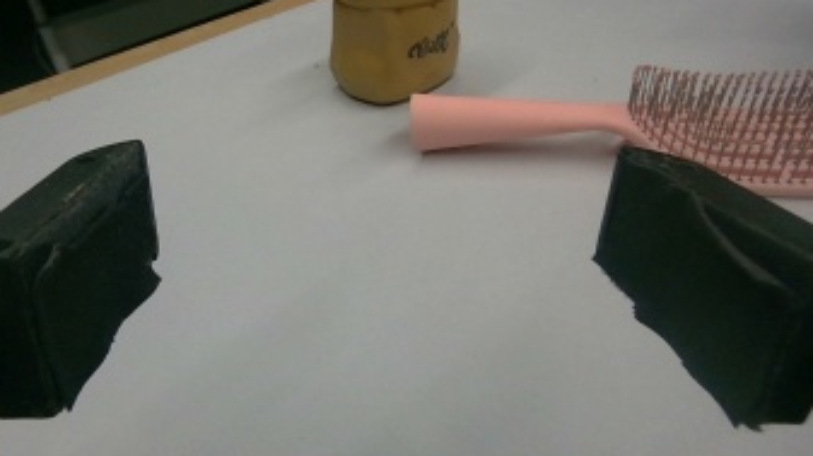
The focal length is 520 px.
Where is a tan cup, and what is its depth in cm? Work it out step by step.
Pixel: (394, 47)
Endpoints: (334, 22), (454, 22)
Apparent size = 454 − 334 = 120 px
Real size ≈ 7.3 cm
Depth = focal length × real size / apparent size = 520 × 7.3 / 120 = 31.6 cm
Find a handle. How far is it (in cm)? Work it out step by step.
Pixel: (454, 121)
Endpoints: (411, 123), (633, 123)
Apparent size = 633 − 411 = 222 px
Real size ≈ 10.8 cm
Depth = focal length × real size / apparent size = 520 × 10.8 / 222 = 25.3 cm
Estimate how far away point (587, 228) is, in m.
0.23
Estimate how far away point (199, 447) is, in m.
0.16
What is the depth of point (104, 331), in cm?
8.0
